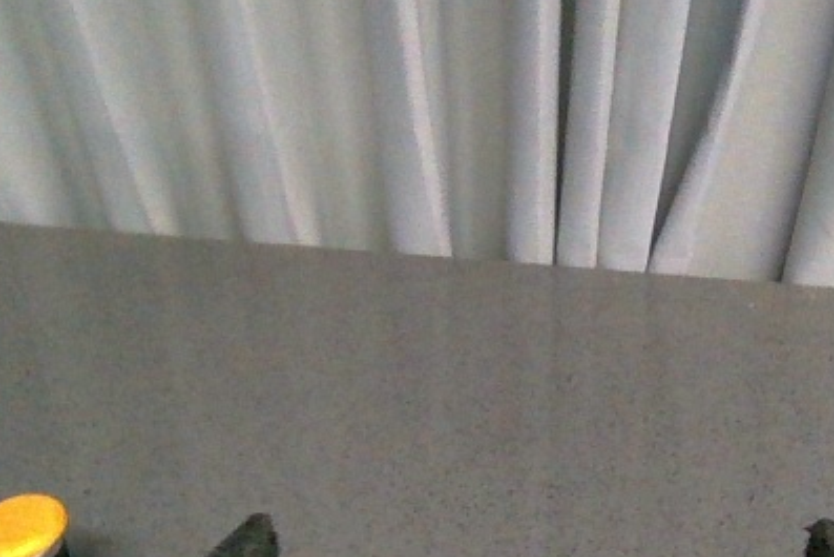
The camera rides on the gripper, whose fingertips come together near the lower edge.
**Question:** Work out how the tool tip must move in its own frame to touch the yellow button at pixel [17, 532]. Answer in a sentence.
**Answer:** Using the gripper's own axes, the move from the fingertips to the yellow button at pixel [17, 532] is 19.0 cm left, 15.8 cm down and 17.5 cm forward.

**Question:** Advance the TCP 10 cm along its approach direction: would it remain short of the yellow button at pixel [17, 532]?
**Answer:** Yes.

